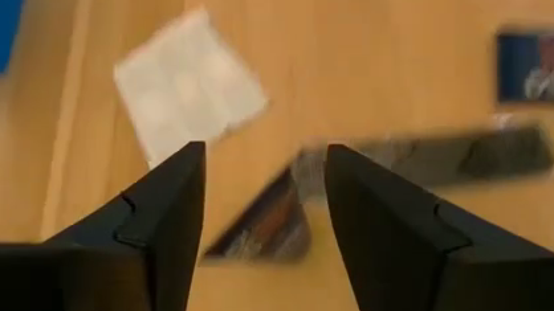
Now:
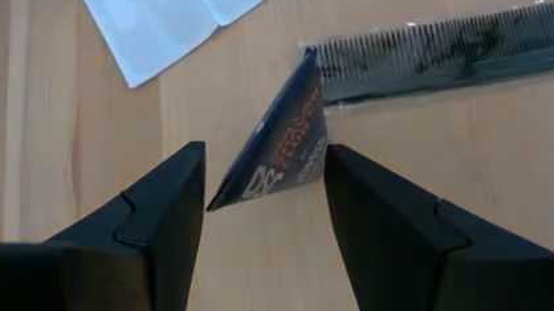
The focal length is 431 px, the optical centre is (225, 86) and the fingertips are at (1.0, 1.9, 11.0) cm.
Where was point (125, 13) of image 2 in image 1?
[155, 109]
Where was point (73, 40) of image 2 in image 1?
[111, 128]
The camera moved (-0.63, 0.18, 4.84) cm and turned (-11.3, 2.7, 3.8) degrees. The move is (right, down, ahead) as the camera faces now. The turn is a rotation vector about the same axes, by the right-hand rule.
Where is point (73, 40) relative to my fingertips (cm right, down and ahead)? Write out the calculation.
Match in image 1: (111, 128)
Lens distortion: small, but the point shifts too little to triangulate reliably
Depth by eye ≈ 23.9 cm
Right of the camera = (x − centre x) × depth / focal length = (73 − 225) × 23.9 / 431 = -8.4 cm
Down from the camera = (y − centre y) × depth / focal length = (40 − 86) × 23.9 / 431 = -2.6 cm
Offset = (right, down, depth) − fingertips = (-8.4, -2.6, 23.9) − (1.0, 1.9, 11.0) = (-9.4, -4.5, 12.9) cm
If I closed now, would that point be between the fingertips? no
